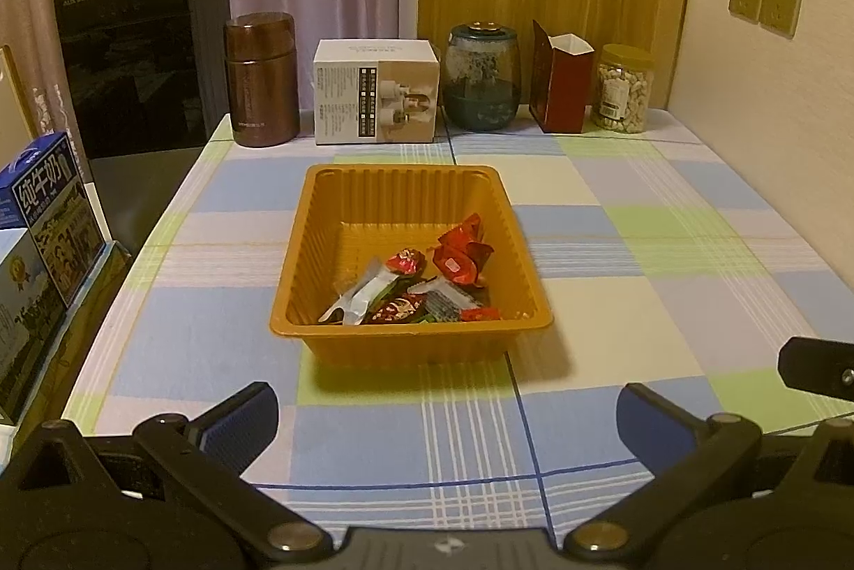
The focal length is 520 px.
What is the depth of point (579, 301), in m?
0.503
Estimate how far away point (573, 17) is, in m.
0.848
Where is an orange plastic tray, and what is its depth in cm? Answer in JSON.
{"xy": [355, 214], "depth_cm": 59.3}
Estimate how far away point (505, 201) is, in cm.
54.0
